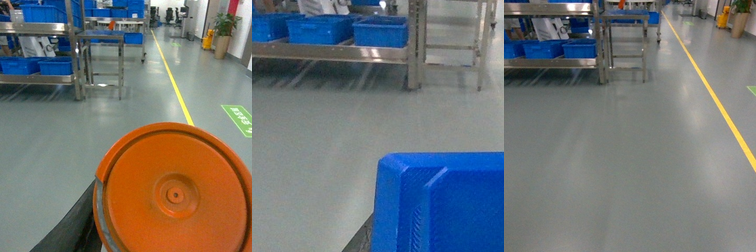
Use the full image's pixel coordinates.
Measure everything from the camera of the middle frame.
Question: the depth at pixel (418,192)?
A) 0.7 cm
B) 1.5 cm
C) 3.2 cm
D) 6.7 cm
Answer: D) 6.7 cm

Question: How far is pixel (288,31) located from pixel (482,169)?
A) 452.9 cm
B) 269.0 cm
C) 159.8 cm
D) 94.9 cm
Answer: B) 269.0 cm

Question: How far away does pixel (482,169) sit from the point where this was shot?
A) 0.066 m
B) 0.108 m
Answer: A) 0.066 m

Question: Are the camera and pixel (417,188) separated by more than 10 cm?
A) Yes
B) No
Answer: B) No

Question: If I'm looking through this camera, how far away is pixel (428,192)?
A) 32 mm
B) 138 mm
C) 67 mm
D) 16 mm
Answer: C) 67 mm

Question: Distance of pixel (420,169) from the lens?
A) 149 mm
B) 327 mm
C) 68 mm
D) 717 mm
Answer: C) 68 mm

